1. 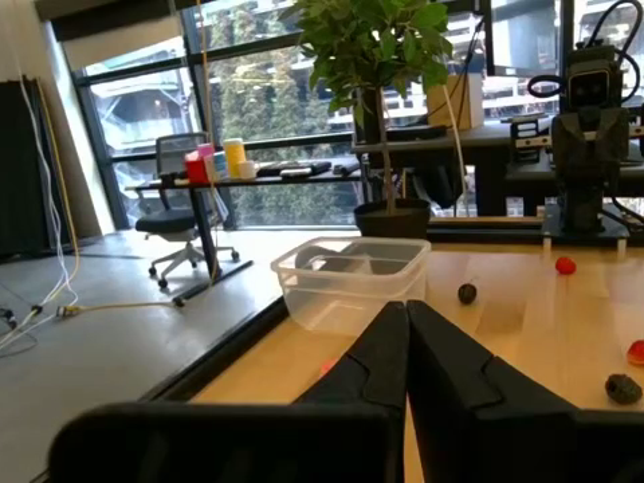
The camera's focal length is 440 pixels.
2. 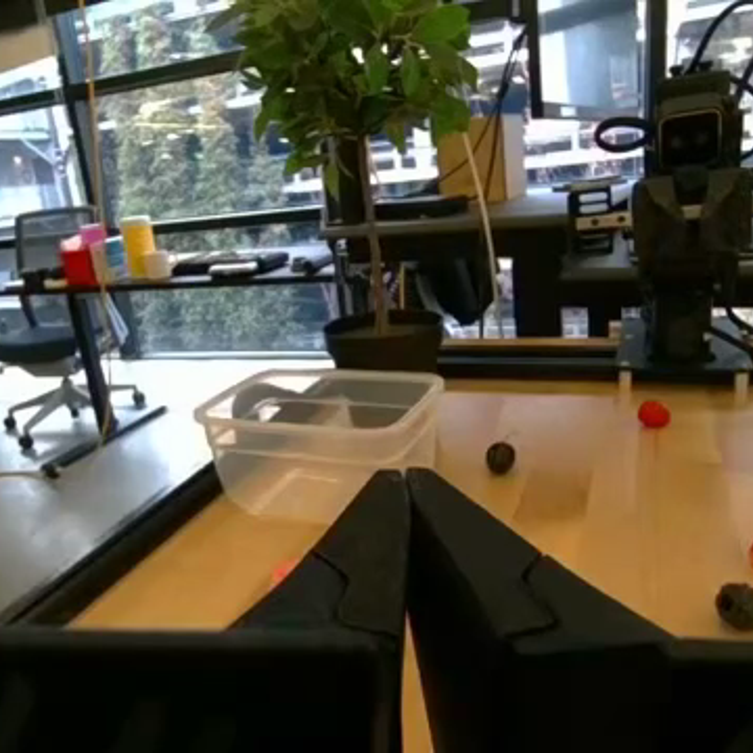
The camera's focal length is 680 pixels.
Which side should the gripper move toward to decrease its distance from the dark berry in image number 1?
Right.
